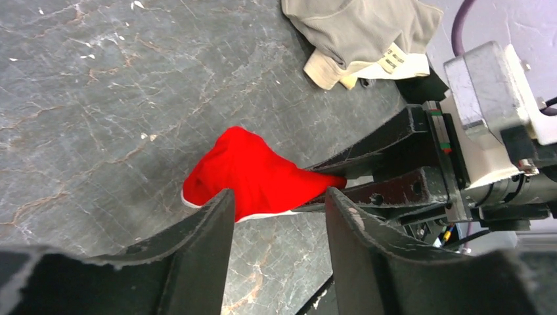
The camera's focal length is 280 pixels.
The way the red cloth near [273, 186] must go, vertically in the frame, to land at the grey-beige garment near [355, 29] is up.
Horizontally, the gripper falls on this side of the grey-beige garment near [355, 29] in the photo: left
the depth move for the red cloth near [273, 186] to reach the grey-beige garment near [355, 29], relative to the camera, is farther
